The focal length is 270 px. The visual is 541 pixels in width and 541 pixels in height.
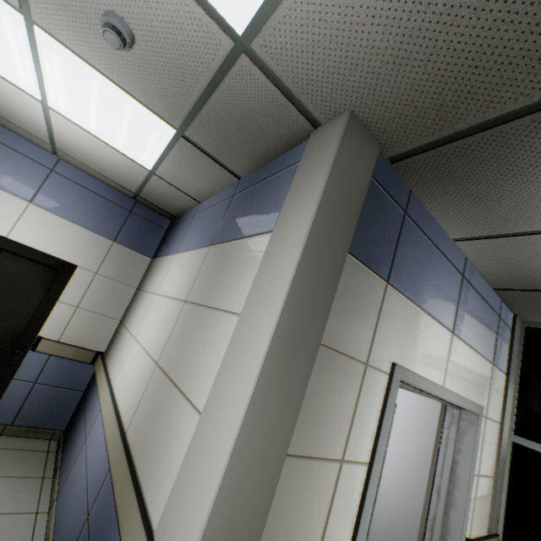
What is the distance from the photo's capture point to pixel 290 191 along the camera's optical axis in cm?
154

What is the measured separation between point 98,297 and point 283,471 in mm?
3581

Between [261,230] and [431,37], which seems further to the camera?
[261,230]

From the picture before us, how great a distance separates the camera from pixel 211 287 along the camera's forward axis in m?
1.86

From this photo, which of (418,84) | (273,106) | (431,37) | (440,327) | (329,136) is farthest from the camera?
(440,327)

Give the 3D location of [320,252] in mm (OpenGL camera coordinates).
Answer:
(239, 86, -1285)

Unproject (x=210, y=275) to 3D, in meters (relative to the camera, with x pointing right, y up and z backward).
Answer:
(-0.44, -0.04, -1.98)

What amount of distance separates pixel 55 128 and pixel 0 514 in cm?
352

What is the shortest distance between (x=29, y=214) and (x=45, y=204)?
0.70 ft

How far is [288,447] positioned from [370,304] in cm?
85

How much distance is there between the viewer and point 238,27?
124 cm

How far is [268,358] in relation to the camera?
110cm

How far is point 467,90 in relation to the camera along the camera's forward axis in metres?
1.15

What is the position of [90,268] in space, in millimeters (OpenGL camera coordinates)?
(-2459, 29, -3703)

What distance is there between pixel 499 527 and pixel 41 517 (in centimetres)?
421

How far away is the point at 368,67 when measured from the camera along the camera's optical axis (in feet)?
3.96

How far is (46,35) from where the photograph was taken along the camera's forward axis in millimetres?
1695

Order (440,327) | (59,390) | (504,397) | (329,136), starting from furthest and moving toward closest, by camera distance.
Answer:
1. (59,390)
2. (504,397)
3. (440,327)
4. (329,136)

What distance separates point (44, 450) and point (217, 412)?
11.6ft

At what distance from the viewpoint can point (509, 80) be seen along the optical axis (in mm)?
1072

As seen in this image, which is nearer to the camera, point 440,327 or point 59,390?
point 440,327

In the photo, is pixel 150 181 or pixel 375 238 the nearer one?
pixel 375 238

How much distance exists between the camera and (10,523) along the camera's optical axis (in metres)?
2.19
